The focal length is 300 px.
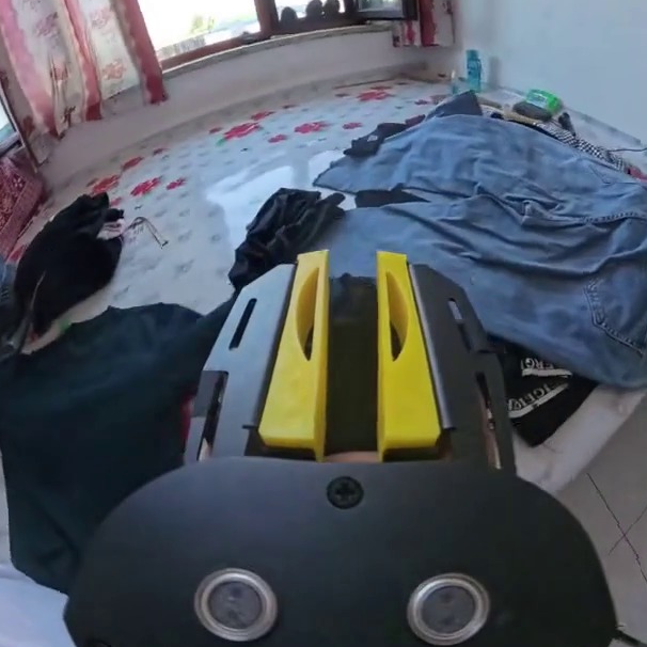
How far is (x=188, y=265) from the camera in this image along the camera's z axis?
0.805 metres

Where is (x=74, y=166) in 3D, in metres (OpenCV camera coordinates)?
(-1.607, -0.891, 1.327)

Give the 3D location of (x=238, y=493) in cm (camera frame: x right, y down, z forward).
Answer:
(-1.6, 3.3, 5.2)

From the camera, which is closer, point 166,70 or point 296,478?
point 296,478

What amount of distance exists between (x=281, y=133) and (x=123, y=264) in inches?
37.81

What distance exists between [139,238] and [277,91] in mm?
1437

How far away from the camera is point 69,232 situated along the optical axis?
2.123 ft

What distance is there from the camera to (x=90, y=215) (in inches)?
27.39

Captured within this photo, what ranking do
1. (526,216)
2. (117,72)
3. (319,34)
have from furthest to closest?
1. (319,34)
2. (117,72)
3. (526,216)

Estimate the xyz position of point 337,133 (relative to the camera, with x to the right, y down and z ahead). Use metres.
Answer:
(0.062, -0.850, 1.173)

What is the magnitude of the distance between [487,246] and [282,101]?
69.36 inches

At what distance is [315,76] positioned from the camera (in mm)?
1580

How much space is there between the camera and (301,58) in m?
1.447

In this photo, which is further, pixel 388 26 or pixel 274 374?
pixel 388 26

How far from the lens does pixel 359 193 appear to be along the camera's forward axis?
78.3 centimetres

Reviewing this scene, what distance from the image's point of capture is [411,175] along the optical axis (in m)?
0.667

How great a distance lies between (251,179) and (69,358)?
0.862 m

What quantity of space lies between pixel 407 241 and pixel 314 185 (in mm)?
487

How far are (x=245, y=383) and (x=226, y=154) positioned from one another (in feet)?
4.742

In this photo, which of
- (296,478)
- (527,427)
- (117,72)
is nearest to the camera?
(296,478)

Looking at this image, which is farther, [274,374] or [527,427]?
[527,427]

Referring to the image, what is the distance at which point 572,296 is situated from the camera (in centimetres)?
40.9

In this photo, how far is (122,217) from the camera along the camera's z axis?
92.8cm
